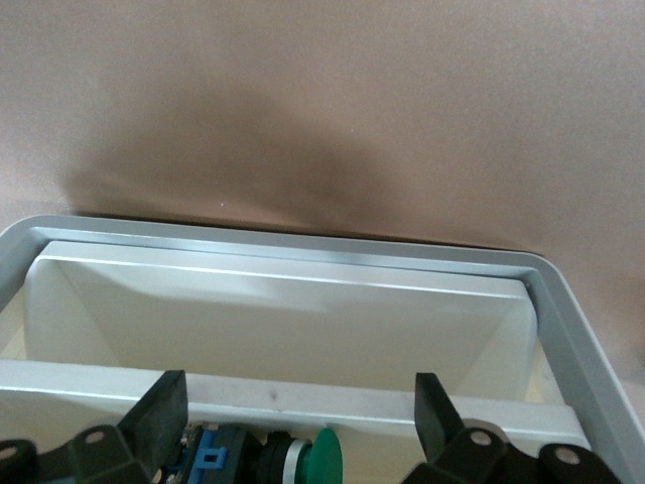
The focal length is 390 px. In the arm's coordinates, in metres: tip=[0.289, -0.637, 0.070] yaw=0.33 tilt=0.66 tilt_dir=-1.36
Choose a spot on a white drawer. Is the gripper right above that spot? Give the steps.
White drawer: pixel (303, 251)
Spot straight below the gripper: (301, 394)
Offset right in the picture ≈ -0.006 m
Offset up in the picture ≈ 0.021 m
Picture right, in the arm's axes = (cos(yaw), sin(yaw)) = (cos(0.33), sin(0.33)) = (0.946, 0.324)
Picture up, in the arm's axes = (-sin(yaw), cos(yaw)) = (-0.324, 0.946)
Move = offset right × picture right + offset up × picture up = -0.006 × (0.946, 0.324) + 0.021 × (-0.324, 0.946) = (-0.012, 0.018) m
Target = tip + move = (0.289, -0.637) + (-0.012, 0.018) = (0.277, -0.619) m
Distance to move = √((-0.012)² + 0.018²) = 0.022 m
Lined up (within 0.02 m)? 0.022 ≥ 0.02, so no
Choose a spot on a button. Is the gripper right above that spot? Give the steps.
Button: pixel (325, 459)
Spot straight below the gripper: (301, 394)
Offset right in the picture ≈ 0.012 m
Offset up in the picture ≈ 0.008 m, ignoring height (the point only appears below the landing spot because of the viewpoint)
Picture right, in the arm's axes = (cos(yaw), sin(yaw)) = (cos(0.33), sin(0.33)) = (0.946, 0.324)
Picture up, in the arm's axes = (-sin(yaw), cos(yaw)) = (-0.324, 0.946)
Move = offset right × picture right + offset up × picture up = 0.012 × (0.946, 0.324) + 0.008 × (-0.324, 0.946) = (0.009, 0.011) m
Target = tip + move = (0.289, -0.637) + (0.009, 0.011) = (0.298, -0.626) m
Distance to move = √(0.009² + 0.011²) = 0.014 m
Lined up (within 0.02 m)? 0.014 < 0.02, so yes
